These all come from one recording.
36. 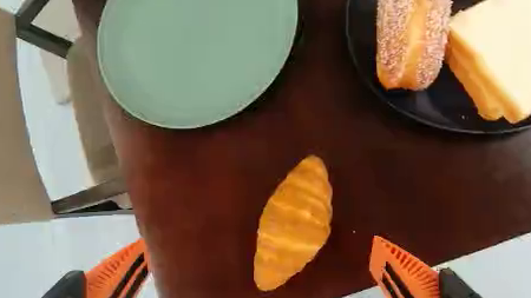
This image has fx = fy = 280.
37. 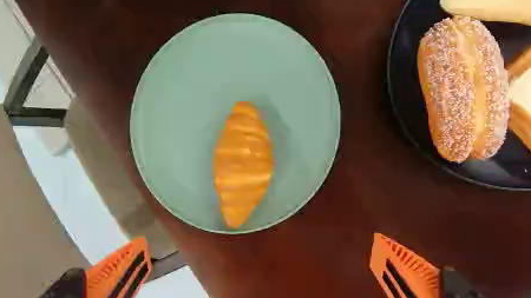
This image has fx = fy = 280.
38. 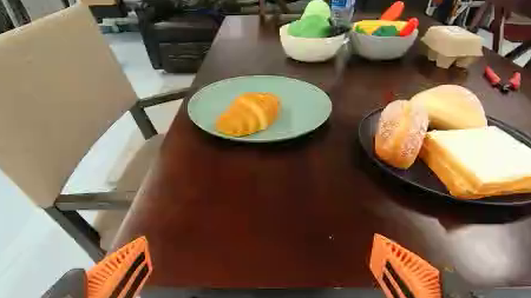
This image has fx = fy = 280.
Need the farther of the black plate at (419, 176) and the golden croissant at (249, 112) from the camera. golden croissant
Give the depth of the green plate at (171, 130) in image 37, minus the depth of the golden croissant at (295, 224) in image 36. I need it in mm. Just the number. 93
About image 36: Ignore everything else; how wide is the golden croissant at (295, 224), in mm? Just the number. 67
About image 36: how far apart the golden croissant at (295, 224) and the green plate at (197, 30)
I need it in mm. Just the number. 271
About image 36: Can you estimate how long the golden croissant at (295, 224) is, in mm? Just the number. 143
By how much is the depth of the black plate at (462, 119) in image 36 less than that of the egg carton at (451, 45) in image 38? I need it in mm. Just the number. 363
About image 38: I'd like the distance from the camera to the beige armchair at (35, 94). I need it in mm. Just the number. 519
